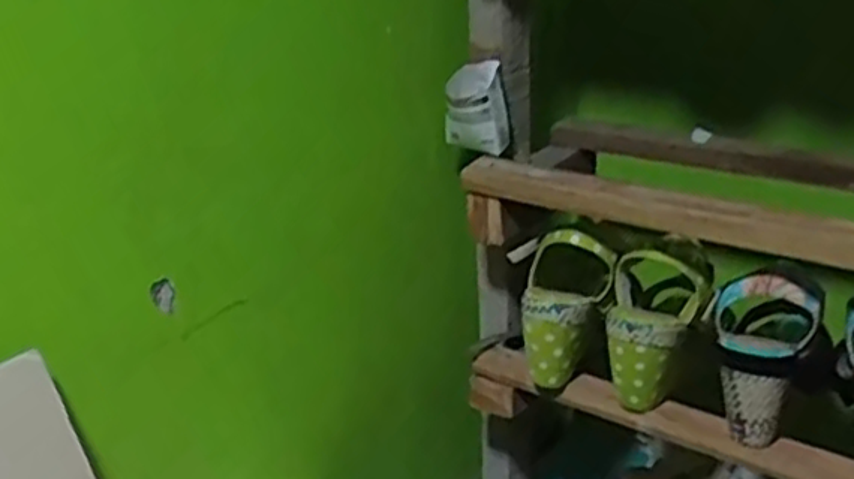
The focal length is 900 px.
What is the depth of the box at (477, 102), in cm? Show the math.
Opposite edges: (489, 59), (490, 155)
True size across the view ≈ 8.9 cm
Size in the image = sqrt((490 - 489)^2 + (155 - 59)^2) = 96 px
Distance from the camera = focal length * true size / size in the image = 900 * 8.9 / 96 = 83.4 cm
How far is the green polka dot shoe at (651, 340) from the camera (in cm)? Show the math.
Opposite edges: (680, 260), (622, 406)
True size across the view ≈ 13.6 cm
Size in the image = sqrt((680 - 622)^2 + (406 - 260)^2) = 157 px
Distance from the camera = focal length * true size / size in the image = 900 * 13.6 / 157 = 78.0 cm
